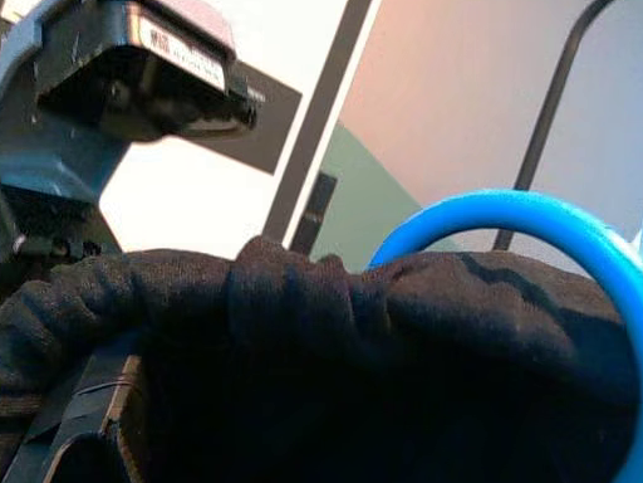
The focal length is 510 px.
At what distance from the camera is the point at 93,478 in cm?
6.8

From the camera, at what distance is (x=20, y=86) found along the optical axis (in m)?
0.13

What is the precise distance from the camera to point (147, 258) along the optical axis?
0.08 meters

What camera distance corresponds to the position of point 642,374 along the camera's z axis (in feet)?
0.24

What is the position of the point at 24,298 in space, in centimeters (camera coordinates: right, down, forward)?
(-4.7, 0.9, 7.9)

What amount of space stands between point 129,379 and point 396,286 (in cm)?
4.1

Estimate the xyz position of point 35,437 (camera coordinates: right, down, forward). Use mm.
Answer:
(-43, 29, 75)

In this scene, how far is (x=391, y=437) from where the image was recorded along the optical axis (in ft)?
0.28

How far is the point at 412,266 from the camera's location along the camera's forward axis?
7.8 cm

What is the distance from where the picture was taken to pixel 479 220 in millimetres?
94

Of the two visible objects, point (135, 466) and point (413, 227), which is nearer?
point (135, 466)

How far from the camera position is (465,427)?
85 mm

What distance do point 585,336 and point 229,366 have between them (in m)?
0.06

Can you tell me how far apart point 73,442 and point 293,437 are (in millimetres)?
33

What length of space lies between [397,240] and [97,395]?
0.06m

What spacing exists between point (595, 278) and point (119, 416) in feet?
0.24

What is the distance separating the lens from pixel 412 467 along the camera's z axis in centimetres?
8.8

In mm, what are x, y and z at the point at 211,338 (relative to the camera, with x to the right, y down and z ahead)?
(-17, 15, 79)

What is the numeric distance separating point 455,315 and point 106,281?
0.05 meters
